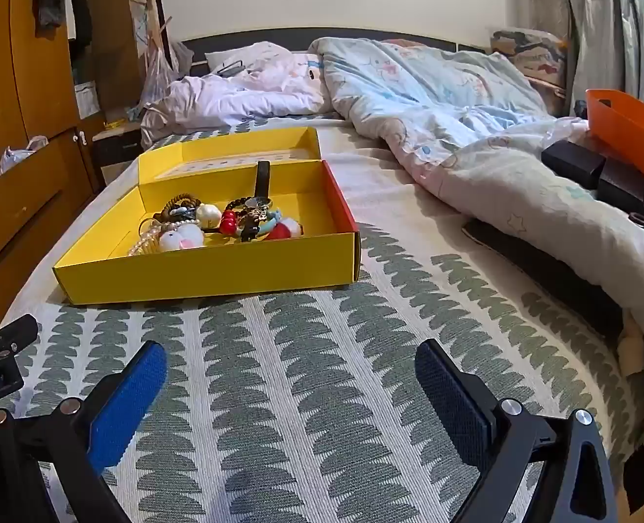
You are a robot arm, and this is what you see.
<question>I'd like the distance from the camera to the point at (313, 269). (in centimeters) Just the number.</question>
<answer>27.2</answer>
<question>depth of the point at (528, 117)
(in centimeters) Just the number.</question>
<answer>89.2</answer>
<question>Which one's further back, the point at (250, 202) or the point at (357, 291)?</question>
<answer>point at (250, 202)</answer>
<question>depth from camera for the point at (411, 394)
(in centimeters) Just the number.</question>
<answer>20.5</answer>
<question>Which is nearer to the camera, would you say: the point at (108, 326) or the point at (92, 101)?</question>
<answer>point at (108, 326)</answer>
